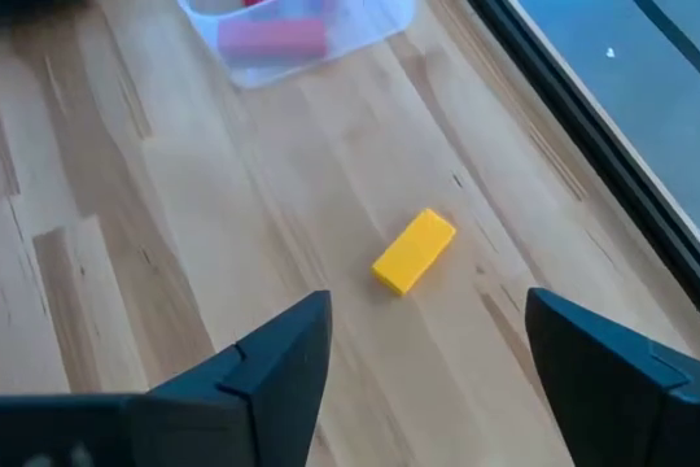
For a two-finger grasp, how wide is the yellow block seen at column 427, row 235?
2.9 cm
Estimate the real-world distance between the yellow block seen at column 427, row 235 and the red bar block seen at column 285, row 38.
20.4 cm
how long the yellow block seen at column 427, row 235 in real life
6.4 cm
